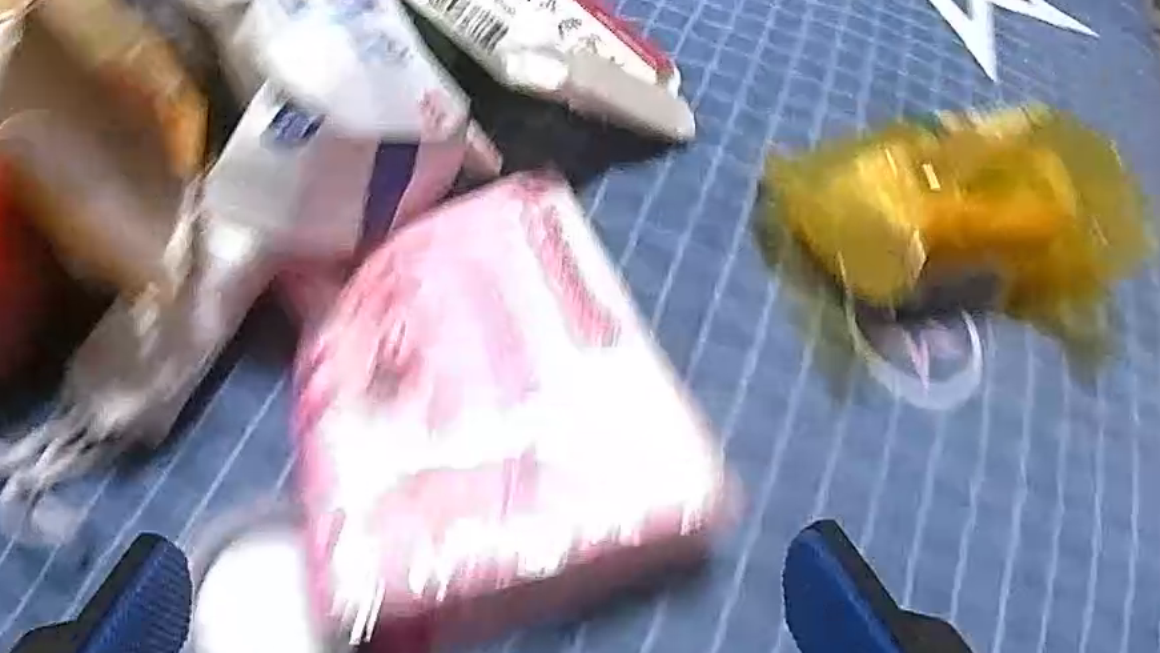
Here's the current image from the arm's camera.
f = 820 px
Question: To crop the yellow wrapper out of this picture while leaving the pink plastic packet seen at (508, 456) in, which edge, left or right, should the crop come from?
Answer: right

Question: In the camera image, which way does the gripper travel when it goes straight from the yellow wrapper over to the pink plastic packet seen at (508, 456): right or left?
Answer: left

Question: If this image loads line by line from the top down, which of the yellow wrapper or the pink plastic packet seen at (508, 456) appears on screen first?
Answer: the yellow wrapper

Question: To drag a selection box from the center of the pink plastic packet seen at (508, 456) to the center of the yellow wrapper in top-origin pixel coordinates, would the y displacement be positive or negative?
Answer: negative

